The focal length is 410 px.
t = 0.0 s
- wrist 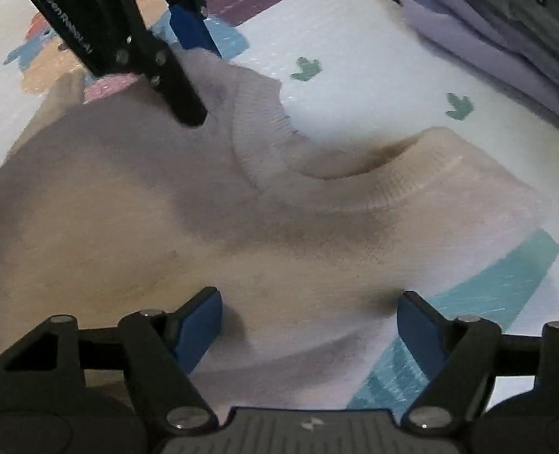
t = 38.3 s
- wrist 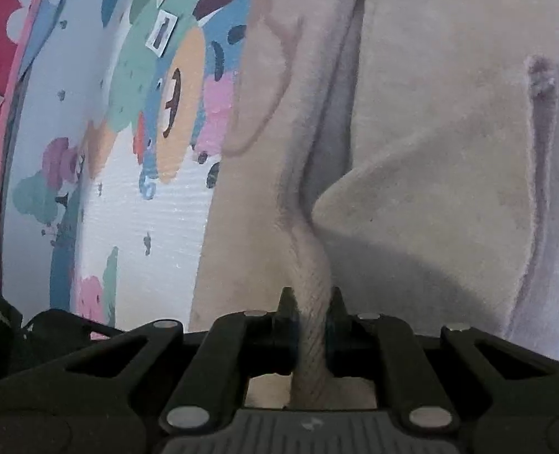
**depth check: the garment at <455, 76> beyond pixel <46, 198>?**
No.

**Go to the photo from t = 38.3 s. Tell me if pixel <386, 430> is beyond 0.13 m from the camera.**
No.

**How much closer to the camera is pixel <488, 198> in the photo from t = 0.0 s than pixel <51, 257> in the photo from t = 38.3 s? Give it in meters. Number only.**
0.662

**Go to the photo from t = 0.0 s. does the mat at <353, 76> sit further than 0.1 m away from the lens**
Yes.

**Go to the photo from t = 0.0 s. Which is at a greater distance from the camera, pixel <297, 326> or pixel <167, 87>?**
pixel <167, 87>

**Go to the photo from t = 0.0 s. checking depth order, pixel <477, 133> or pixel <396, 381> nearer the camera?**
pixel <396, 381>

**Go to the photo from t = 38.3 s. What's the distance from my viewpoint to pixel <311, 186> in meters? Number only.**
0.188

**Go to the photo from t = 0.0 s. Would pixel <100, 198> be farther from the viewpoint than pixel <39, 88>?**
No.

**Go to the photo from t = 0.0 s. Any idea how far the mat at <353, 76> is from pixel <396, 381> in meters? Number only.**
0.206

